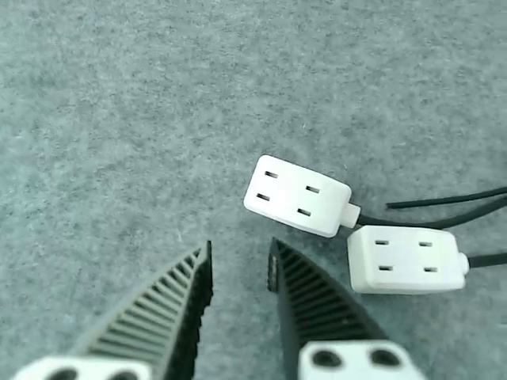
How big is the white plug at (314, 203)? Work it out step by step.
Actual size ≈ 5.6 cm
Endpoints: (251, 180), (356, 218)
Size in the image = √((356 - 251)² + (218 - 180)²) = 112 px
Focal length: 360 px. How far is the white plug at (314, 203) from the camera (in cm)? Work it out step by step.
Depth = focal length × actual size / size in the image = 360 × 5.6 / 112 = 18.0 cm
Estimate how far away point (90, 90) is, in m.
0.237
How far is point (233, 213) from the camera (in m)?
0.198
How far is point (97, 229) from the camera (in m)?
0.193
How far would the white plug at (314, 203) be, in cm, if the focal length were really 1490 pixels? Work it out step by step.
Depth = focal length × actual size / size in the image = 1490 × 5.6 / 112 = 74.5 cm
